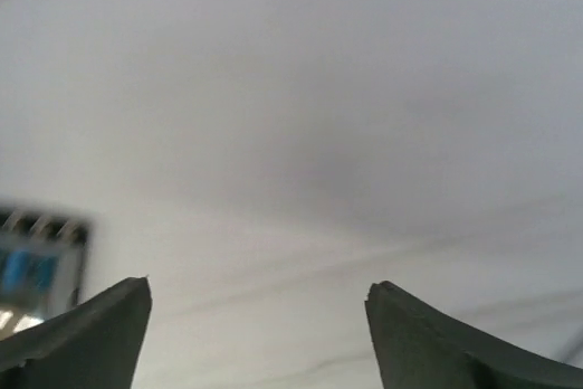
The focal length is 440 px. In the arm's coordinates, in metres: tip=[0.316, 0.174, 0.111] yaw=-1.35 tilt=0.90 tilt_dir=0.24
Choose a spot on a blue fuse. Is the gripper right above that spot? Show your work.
Blue fuse: at (13, 277)
Where the gripper would land: (261, 272)
Error right in the image ≈ -0.135 m
Error up in the image ≈ -0.003 m
Image right, in the arm's axes = (cos(yaw), sin(yaw)) = (cos(-1.35), sin(-1.35)) = (0.219, -0.976)
Image up, in the arm's axes = (-sin(yaw), cos(yaw)) = (0.976, 0.219)
Move = error right * image right + error up * image up = -0.135 * (0.219, -0.976) + (-0.003) * (0.976, 0.219) = (-0.032, 0.131) m
Target = tip + move = (0.316, 0.174) + (-0.032, 0.131) = (0.284, 0.305) m
Length of the move = sqrt((-0.032)^2 + 0.131^2) = 0.135 m
Lined up (within 0.02 m)? 0.135 >= 0.02, so no
